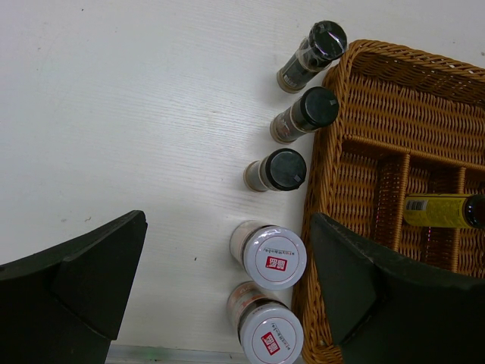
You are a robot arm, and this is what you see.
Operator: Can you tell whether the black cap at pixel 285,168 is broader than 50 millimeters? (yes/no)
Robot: no
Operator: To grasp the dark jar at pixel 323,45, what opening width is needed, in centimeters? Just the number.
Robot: 3.6
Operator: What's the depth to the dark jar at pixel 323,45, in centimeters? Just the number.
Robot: 29.1
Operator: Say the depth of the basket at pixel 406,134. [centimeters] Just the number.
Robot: 42.2
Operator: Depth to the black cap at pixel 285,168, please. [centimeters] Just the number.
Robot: 27.9
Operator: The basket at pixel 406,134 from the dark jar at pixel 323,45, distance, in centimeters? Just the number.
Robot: 21.4
